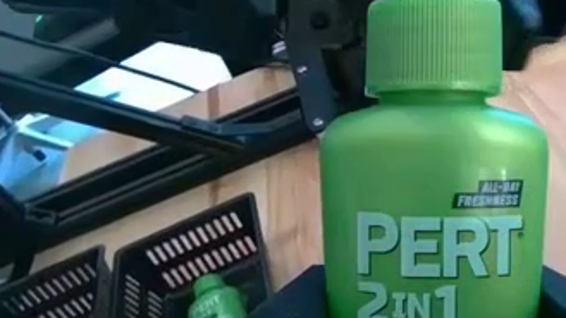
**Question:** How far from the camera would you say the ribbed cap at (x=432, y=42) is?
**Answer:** roughly 0.082 m

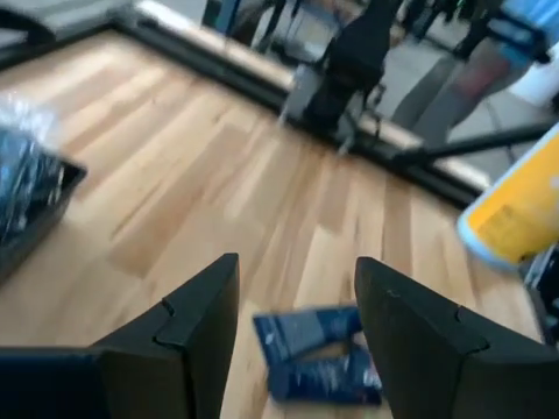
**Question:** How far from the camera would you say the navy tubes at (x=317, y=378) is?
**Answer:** roughly 0.292 m

